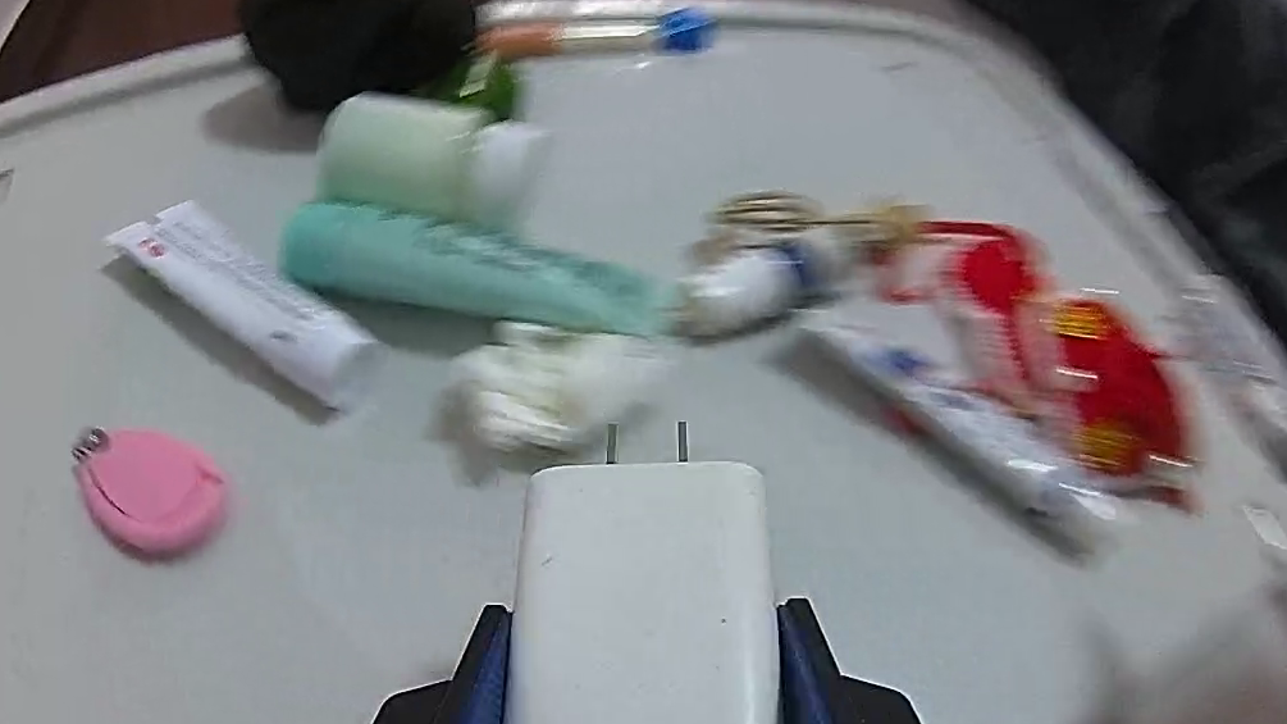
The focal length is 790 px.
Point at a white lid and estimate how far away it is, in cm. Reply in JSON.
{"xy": [512, 151], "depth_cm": 23.5}
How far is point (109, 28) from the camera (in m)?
1.04
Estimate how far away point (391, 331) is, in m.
0.23
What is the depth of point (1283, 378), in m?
0.28
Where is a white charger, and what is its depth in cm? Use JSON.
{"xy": [640, 706], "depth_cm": 9.7}
